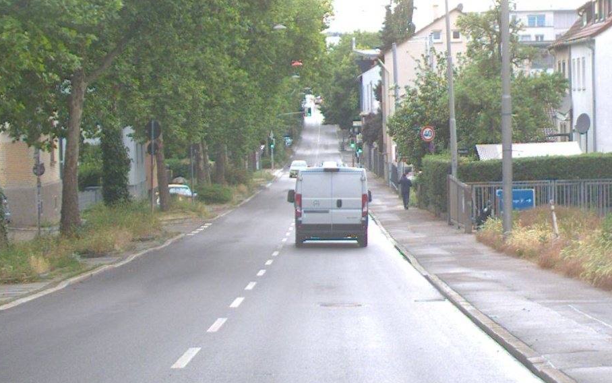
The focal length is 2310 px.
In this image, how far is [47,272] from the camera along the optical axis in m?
42.0

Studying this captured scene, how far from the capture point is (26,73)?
156 ft

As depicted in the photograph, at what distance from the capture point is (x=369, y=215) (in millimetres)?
63353

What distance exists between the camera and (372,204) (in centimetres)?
6341

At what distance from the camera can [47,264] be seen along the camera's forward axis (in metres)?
42.4

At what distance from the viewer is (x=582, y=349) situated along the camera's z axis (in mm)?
22075

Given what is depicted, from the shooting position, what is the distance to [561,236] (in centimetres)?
5070

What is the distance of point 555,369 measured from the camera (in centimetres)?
2040
